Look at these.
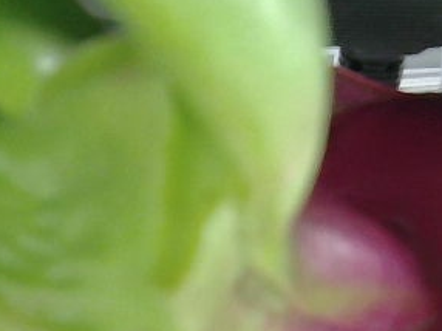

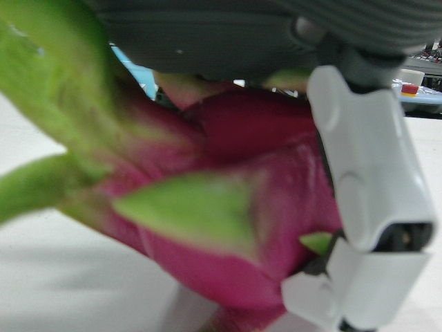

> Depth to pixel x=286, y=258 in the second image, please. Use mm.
107 millimeters
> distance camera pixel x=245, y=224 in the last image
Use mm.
110 millimeters
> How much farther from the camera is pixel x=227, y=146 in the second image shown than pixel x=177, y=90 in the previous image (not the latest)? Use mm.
36 millimeters
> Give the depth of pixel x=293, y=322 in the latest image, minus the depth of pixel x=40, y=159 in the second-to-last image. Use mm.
70 millimeters
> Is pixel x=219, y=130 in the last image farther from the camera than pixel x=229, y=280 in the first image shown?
Yes
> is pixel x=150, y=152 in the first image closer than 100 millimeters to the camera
Yes
